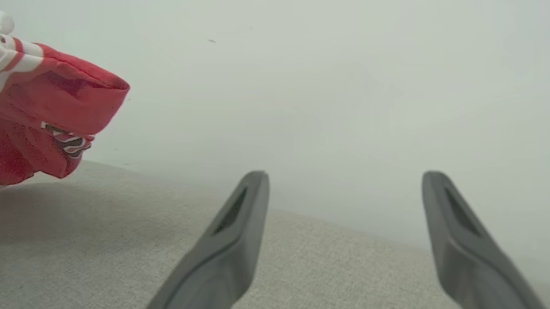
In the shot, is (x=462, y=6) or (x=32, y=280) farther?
(x=462, y=6)

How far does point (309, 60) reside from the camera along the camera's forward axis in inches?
21.90

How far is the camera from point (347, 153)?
564 mm

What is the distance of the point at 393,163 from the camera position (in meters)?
0.529

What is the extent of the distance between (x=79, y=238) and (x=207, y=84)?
1.158 feet

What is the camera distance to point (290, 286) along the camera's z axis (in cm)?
30.0

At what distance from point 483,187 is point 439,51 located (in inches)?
7.30

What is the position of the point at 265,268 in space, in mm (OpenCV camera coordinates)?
(-7, 94, 324)

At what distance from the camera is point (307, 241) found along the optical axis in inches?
14.46

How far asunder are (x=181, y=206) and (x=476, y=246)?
16.01 inches

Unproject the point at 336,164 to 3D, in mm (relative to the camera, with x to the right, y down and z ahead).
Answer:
(92, 14, 579)

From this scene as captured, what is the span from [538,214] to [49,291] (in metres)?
0.514

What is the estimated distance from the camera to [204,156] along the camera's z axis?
722mm

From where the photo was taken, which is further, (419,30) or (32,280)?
(419,30)

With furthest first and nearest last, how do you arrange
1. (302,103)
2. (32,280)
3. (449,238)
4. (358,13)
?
(302,103) > (358,13) > (32,280) > (449,238)

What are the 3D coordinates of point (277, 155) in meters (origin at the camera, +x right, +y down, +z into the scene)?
(0.005, 0.001, 0.633)

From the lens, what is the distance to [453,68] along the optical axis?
452 mm

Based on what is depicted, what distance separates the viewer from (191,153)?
29.06 inches

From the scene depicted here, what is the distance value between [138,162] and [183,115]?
0.171 meters

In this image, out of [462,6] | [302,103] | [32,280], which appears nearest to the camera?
[32,280]

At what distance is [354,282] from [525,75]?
31.8 centimetres

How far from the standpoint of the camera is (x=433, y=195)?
0.089 metres

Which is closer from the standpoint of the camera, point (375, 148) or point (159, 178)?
point (375, 148)
